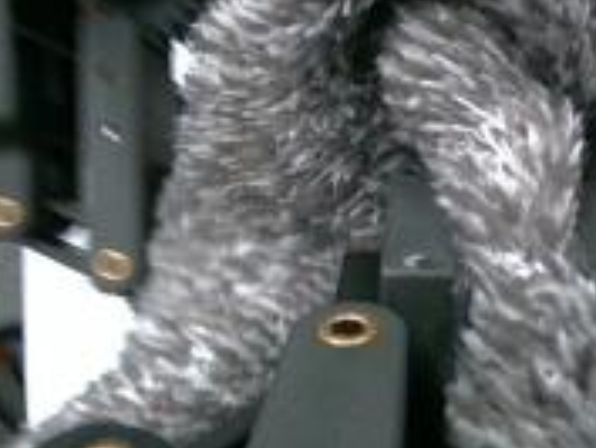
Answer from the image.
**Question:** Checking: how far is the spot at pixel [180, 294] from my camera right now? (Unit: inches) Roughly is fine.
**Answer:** 4 inches

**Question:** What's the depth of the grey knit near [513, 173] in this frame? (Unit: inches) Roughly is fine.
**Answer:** 3 inches

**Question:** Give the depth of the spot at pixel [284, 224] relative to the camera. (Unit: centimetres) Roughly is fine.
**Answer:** 10 centimetres

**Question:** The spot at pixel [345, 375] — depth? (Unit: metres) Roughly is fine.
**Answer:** 0.07 metres

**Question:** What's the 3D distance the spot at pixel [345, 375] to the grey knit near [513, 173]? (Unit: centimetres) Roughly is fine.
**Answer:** 3 centimetres

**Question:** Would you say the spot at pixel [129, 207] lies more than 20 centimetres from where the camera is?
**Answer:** no

